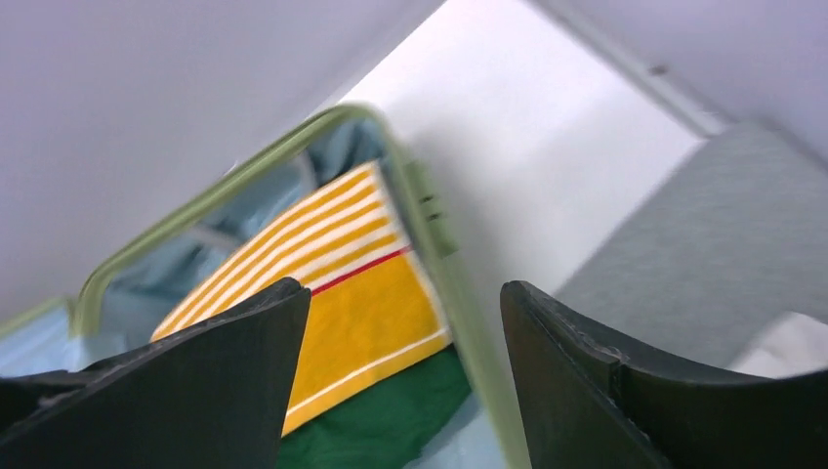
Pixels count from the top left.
Was the camera aimed too far right to have the grey cloth at (711, 263) centred?
[1] yes
[2] no
2
Would you be wrong to say the grey cloth at (711, 263) is in neither the centre nor the left of the picture?
[1] yes
[2] no
2
